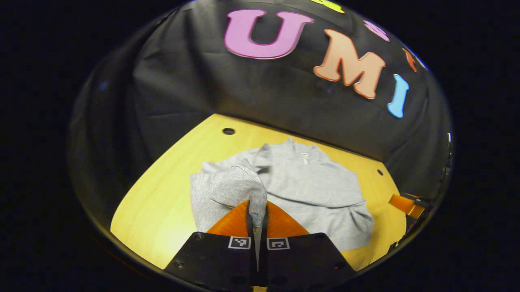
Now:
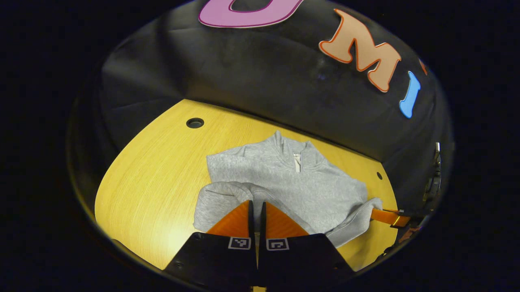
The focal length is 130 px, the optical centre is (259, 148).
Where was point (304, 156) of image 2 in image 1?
[310, 154]
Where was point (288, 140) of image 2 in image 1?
[298, 144]
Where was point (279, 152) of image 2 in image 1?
[292, 151]
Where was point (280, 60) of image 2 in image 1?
[288, 84]
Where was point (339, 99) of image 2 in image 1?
[335, 109]
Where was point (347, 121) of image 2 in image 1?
[344, 126]
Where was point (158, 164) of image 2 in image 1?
[205, 156]
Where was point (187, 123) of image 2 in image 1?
[223, 131]
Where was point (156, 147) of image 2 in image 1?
[201, 145]
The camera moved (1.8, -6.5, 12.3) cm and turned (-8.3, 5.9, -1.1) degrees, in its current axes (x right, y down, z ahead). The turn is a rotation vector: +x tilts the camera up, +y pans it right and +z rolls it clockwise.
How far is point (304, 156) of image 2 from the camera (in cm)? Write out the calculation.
Match in image 1: (310, 154)
Lens distortion: small
With the camera's turn undone = (310, 154) rotated by (8.3, -5.9, 1.1) degrees = (295, 136)
Disparity in y = 136 - 156 = -20 px
Pixels from centre = 136 - 148 = -12 px
Depth = (focal length × move down - pixels from centre × move ahead) / disparity = (130 × (-6.5) - (-12) × 12.3) / (-20) = (-845 - (-147.6)) / (-20) = -697.4 / (-20) = 34.9 cm
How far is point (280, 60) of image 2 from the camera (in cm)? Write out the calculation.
Match in image 1: (288, 84)
Lens distortion: too large to triangulate
Estimated depth ≈ 26.5 cm
